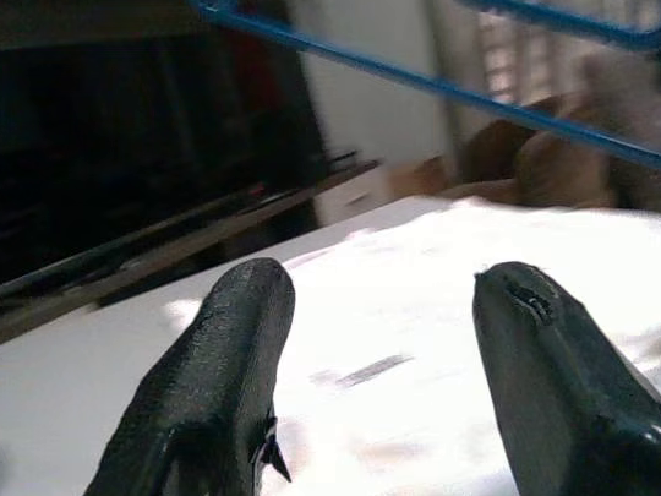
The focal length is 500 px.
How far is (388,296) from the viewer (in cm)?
52.9

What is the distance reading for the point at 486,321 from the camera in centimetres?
9.7

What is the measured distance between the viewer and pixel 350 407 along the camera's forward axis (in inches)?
13.73

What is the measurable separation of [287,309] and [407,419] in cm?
24.9

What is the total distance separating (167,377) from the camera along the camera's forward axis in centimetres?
6.4

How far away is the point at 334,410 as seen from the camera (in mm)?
345

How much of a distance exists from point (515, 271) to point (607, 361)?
0.03 metres

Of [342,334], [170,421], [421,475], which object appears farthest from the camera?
[342,334]

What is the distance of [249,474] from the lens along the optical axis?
69 millimetres

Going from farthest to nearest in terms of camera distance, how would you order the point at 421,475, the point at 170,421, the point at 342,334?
the point at 342,334 > the point at 421,475 > the point at 170,421

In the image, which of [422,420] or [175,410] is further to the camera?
[422,420]

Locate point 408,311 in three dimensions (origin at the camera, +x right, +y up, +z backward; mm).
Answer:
(76, -63, -483)

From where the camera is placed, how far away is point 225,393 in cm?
6.2

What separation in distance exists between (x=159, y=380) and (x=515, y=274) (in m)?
0.06

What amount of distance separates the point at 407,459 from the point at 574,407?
0.25 m

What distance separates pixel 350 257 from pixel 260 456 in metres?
0.62

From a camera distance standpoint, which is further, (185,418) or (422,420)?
(422,420)

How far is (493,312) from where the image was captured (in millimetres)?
91

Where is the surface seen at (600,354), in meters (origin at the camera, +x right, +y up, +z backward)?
(0.036, -0.014, -0.065)

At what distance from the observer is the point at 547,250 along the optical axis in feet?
1.74

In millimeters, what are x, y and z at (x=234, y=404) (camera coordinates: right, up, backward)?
(-12, -20, -62)

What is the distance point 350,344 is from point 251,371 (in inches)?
15.23
